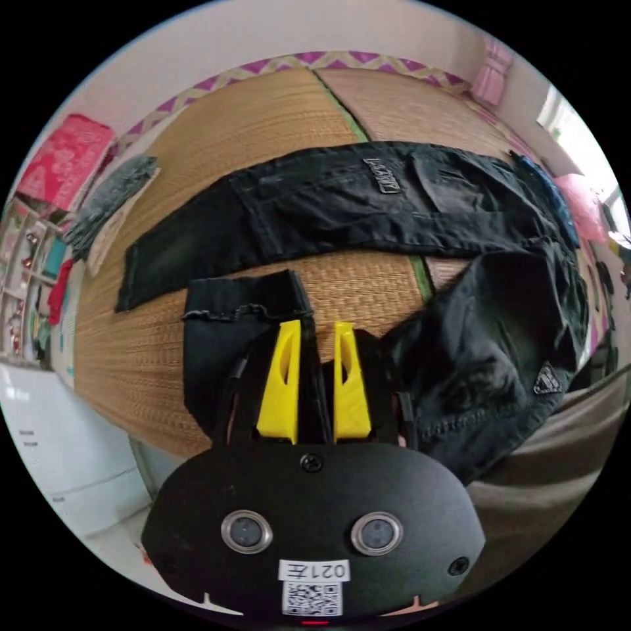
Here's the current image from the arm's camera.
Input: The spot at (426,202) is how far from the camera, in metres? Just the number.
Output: 0.217
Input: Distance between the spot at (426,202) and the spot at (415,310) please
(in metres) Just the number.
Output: 0.177
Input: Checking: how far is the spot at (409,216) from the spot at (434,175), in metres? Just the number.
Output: 0.141
